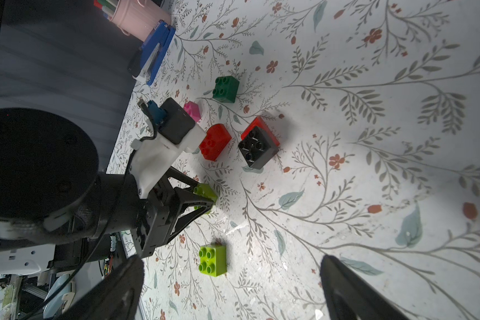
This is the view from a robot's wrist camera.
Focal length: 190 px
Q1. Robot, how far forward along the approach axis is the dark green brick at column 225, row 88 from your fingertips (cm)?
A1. Approx. 22.8cm.

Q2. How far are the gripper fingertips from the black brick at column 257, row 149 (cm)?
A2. Approx. 12.3cm.

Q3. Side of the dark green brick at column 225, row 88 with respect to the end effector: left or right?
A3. Left.

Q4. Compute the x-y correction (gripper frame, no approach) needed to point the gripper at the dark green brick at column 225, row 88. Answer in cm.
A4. 1.5cm to the left; 5.3cm up.

